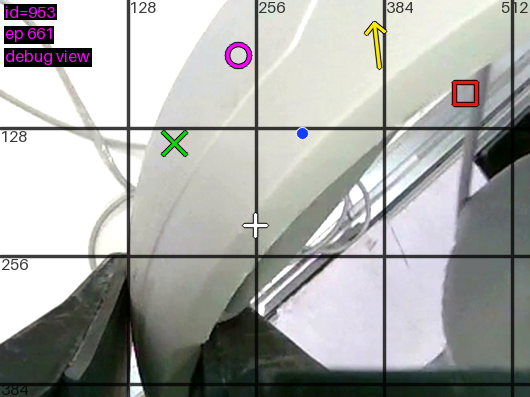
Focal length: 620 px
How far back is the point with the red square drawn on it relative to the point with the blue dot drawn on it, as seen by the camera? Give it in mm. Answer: 429 mm.
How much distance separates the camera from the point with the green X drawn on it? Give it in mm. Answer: I'd estimate 110 mm.
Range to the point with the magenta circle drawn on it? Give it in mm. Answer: Somewhere near 103 mm.
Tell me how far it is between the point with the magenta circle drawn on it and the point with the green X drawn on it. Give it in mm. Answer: Just about 19 mm.
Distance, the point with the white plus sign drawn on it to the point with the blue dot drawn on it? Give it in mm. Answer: Estimated: 15 mm.
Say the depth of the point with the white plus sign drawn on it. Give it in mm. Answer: 88 mm, roughly.
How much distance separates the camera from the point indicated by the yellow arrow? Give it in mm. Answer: About 84 mm from the camera.
